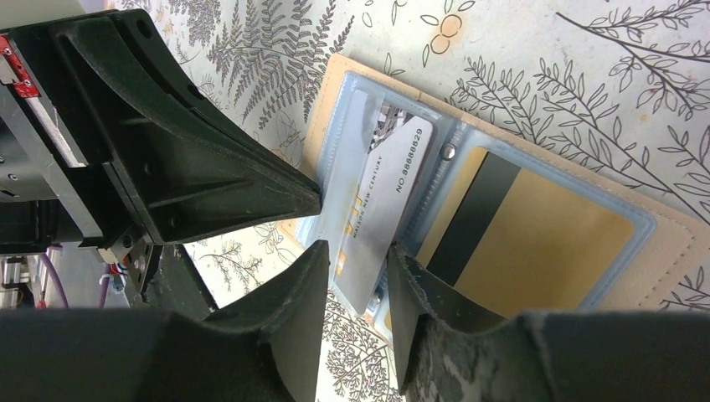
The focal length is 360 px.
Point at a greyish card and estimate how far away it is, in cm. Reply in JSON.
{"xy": [381, 201], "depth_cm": 16.0}
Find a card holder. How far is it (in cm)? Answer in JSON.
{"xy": [674, 247], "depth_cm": 10.2}
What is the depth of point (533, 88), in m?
0.128
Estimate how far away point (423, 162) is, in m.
0.146
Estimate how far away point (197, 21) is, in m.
0.301
